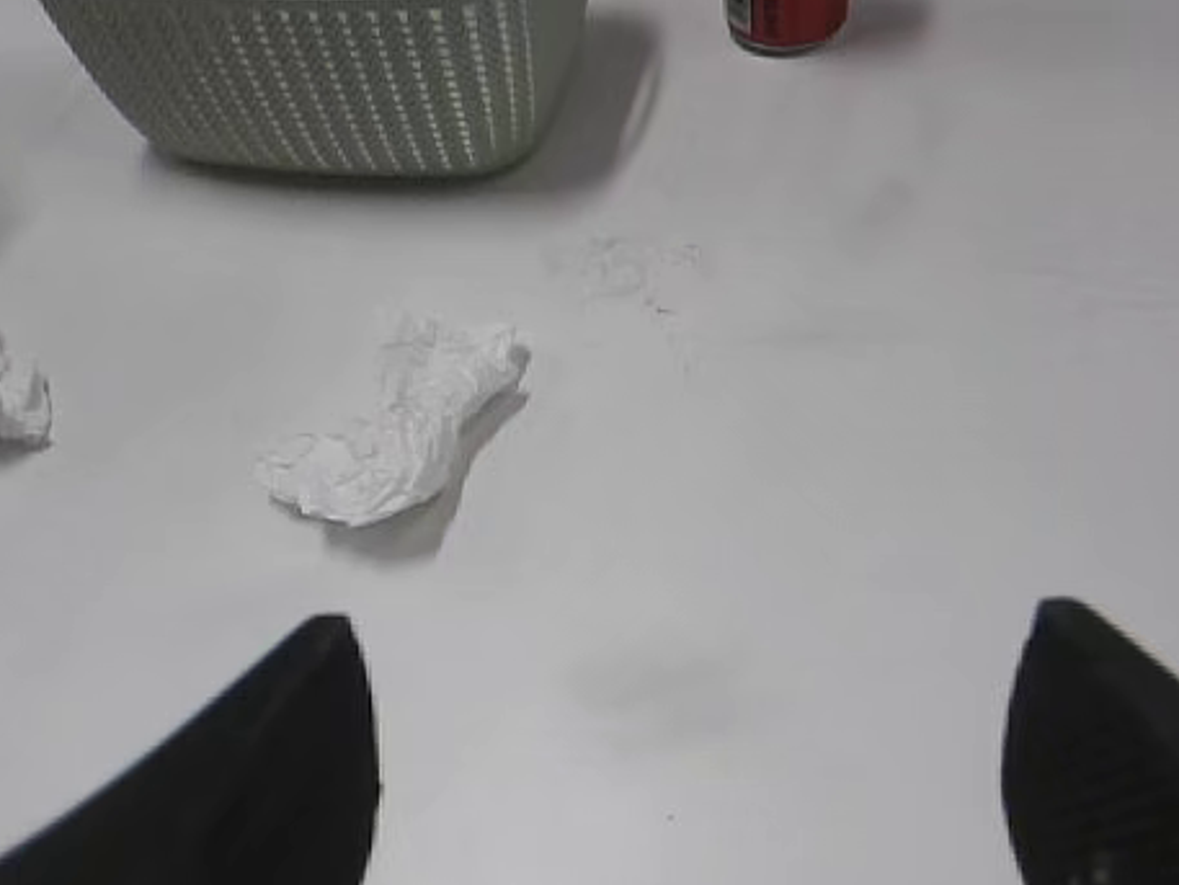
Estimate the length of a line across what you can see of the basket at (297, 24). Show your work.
True size ≈ 19.3 cm
Edge pixels: (58, 25), (579, 25)
Size in pixels = 579 − 58 = 521 px
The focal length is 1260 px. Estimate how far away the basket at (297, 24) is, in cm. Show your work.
Distance from the camera = focal length × true size / size in pixels = 1260 × 19.3 / 521 = 46.7 cm
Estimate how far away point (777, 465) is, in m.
0.41
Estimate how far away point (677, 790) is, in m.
0.34
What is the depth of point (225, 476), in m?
0.42
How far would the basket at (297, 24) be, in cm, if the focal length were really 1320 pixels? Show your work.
Distance from the camera = focal length × true size / size in pixels = 1320 × 19.3 / 521 = 48.9 cm
